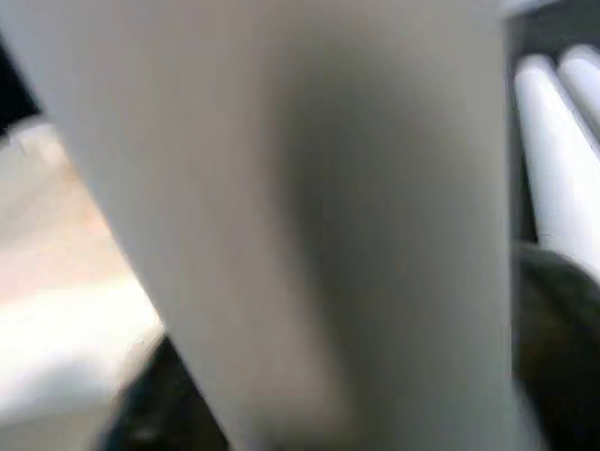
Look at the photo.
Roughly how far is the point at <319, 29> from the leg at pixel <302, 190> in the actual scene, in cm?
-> 1.7 cm
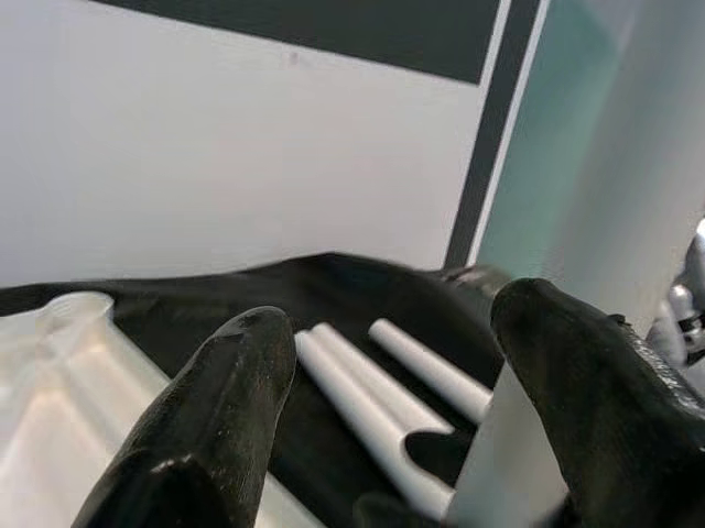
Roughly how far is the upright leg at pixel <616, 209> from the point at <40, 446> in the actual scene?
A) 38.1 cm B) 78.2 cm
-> A)
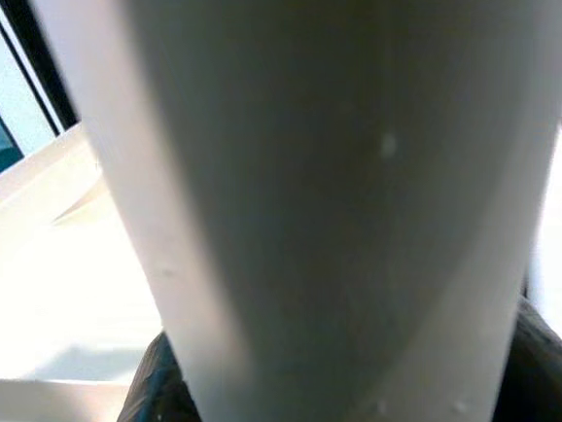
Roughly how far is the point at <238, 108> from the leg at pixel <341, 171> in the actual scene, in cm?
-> 1.3 cm
